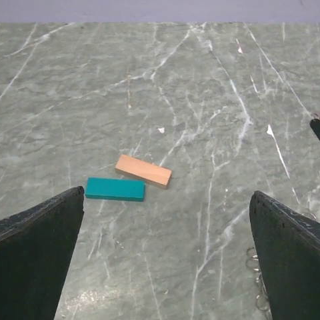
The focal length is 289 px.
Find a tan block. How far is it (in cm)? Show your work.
Pixel: (144, 171)
Edge pixels: (117, 161), (169, 180)
Size in pixels = sqrt((169 - 117)^2 + (180 - 161)^2) = 55 px
Actual size ≈ 7.6 cm
Distance from the camera = focal length * actual size / size in pixels = 289 * 7.6 / 55 = 39.9 cm
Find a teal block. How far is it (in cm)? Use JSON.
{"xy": [115, 188], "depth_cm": 38.1}
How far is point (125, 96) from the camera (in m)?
0.476
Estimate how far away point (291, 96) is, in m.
0.516
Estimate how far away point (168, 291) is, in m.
0.336
